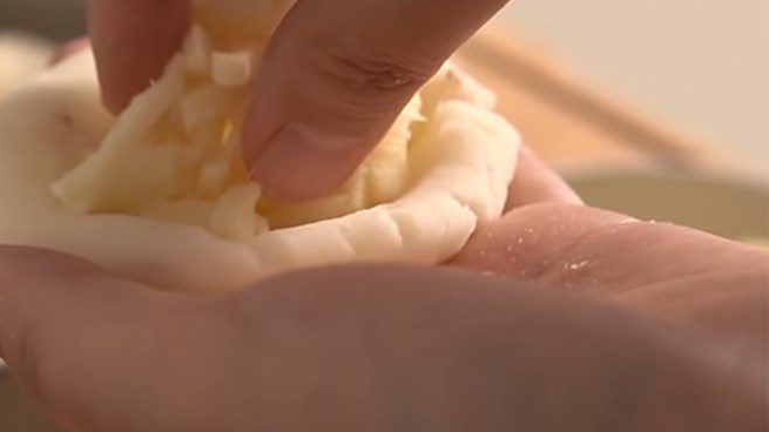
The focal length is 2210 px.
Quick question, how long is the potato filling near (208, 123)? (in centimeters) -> 6.2 centimeters.
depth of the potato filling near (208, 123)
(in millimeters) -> 350 millimeters.
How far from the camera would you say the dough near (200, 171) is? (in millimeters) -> 352 millimeters.
